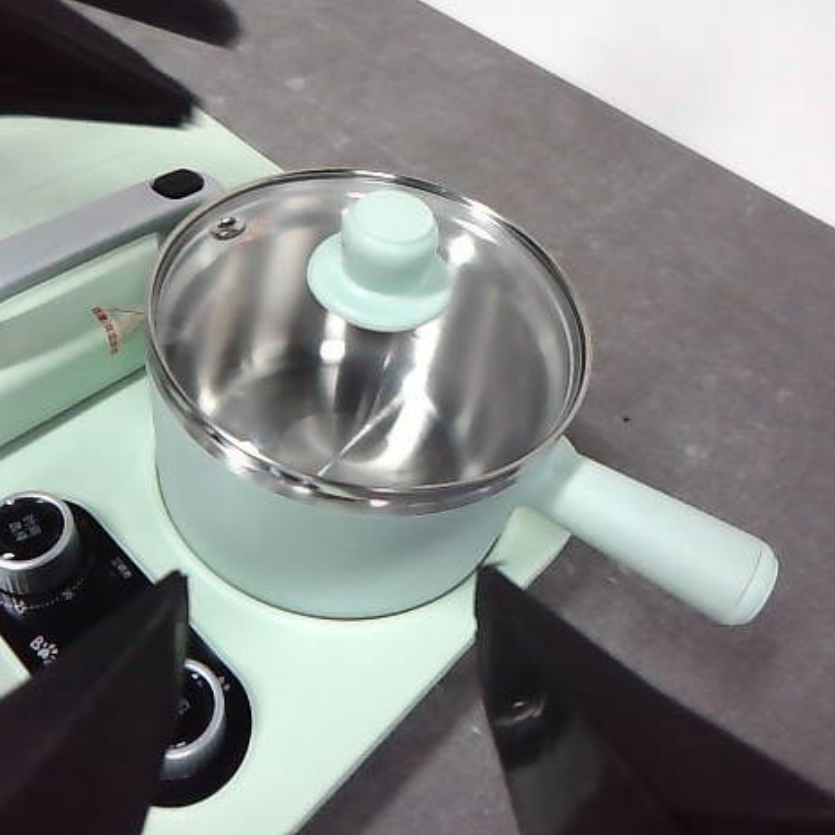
Q1. Give the distance from the end effector fingertips to the steamer at pixel 334,548. (in m)
A1. 0.143 m.

